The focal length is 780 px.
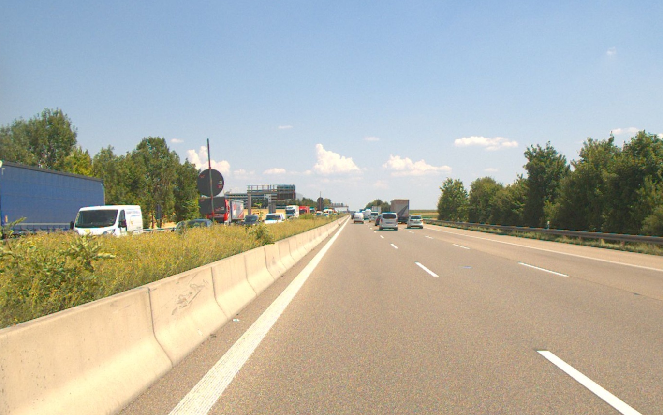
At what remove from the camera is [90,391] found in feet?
19.2

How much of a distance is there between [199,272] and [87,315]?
444 centimetres

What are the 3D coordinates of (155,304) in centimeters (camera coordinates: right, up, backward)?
(-180, -95, -811)

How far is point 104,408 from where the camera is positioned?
584 centimetres

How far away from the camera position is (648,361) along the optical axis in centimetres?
836

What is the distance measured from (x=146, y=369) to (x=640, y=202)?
43.3m

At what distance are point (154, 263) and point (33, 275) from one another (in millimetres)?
2836

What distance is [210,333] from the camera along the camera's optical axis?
9994 mm

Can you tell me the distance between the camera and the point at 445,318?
471 inches

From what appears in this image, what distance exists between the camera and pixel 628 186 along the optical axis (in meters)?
46.3

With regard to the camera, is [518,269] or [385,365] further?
[518,269]

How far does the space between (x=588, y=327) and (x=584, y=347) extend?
186 centimetres

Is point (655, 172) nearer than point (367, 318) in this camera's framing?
No

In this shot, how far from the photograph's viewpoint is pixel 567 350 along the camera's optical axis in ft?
29.9

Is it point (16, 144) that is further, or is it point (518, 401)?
point (16, 144)

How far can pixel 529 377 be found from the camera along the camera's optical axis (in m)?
7.48

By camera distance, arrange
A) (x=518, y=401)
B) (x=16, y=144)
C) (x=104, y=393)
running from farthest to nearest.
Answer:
(x=16, y=144), (x=518, y=401), (x=104, y=393)

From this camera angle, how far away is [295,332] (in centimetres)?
1048

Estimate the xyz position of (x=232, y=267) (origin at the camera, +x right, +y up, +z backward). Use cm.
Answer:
(-166, -96, -1323)

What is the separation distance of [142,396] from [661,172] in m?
44.3

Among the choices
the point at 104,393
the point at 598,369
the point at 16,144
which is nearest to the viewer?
the point at 104,393

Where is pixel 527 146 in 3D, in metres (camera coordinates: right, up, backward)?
(17.98, 5.34, -70.85)

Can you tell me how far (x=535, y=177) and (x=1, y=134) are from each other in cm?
4361
